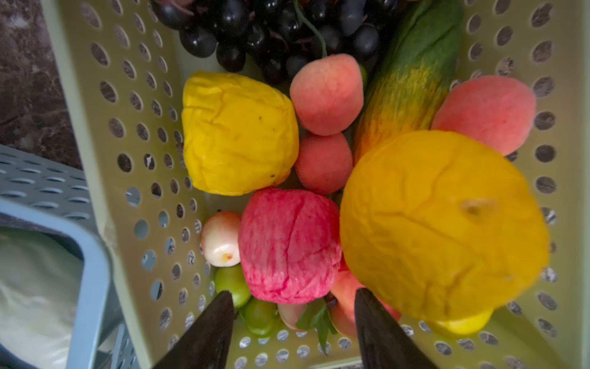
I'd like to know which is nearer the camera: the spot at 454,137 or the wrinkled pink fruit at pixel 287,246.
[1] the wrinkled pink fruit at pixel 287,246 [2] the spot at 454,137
2
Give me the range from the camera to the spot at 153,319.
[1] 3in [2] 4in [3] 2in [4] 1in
2
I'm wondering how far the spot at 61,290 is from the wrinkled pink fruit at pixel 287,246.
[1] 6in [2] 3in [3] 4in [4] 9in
1
